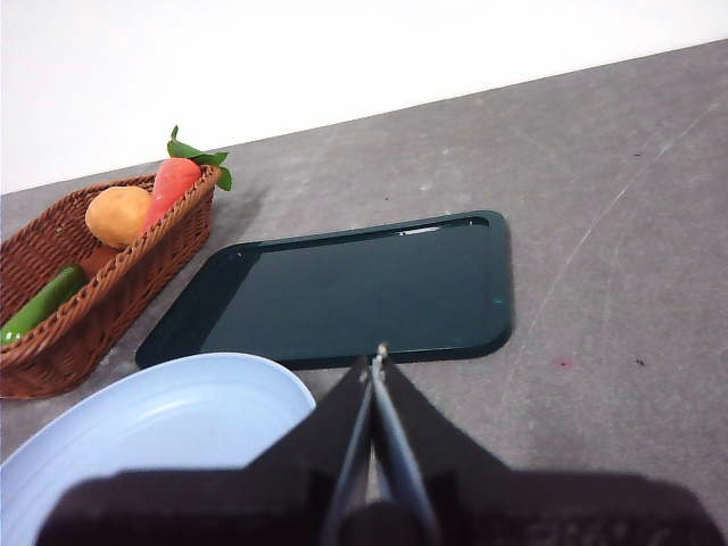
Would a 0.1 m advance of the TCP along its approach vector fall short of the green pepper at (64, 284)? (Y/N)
Y

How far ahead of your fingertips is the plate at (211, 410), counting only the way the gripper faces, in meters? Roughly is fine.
0.15

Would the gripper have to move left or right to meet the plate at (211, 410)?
left

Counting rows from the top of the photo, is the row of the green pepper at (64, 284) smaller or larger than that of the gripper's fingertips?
smaller

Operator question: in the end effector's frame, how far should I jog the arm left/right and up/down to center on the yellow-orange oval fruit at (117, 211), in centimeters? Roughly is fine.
left by 24, down by 5

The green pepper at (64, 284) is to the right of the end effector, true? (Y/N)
N

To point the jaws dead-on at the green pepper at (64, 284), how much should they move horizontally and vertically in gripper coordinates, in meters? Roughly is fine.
left by 0.26, down by 0.09

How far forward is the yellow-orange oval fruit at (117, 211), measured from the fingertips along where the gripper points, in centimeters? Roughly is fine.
36

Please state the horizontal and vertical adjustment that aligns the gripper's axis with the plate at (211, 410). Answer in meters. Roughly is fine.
left by 0.10, down by 0.12

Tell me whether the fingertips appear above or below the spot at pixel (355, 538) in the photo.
above

